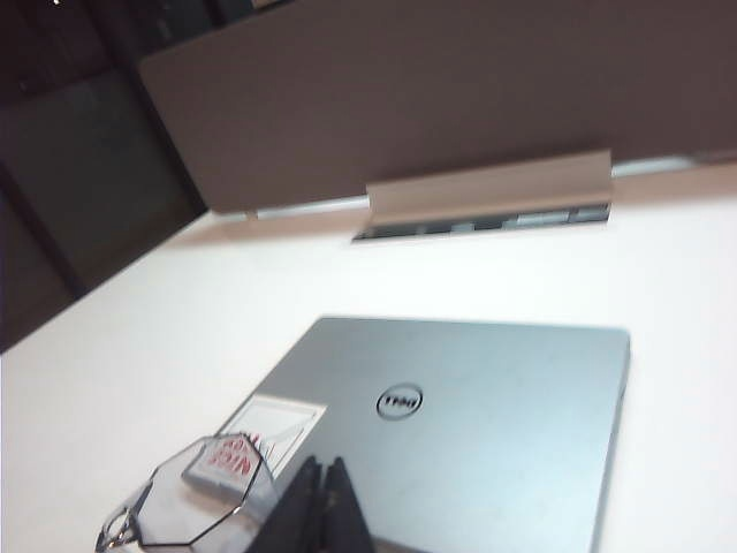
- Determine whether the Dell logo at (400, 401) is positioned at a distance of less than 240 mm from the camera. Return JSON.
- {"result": false}
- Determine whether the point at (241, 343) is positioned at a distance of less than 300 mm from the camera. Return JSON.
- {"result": false}
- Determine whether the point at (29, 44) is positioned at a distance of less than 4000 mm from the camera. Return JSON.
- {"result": true}
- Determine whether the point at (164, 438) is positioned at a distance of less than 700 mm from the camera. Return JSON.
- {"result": true}
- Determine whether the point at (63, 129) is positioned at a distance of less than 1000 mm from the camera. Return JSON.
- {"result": false}
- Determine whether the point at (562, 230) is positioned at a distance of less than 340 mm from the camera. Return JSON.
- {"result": false}
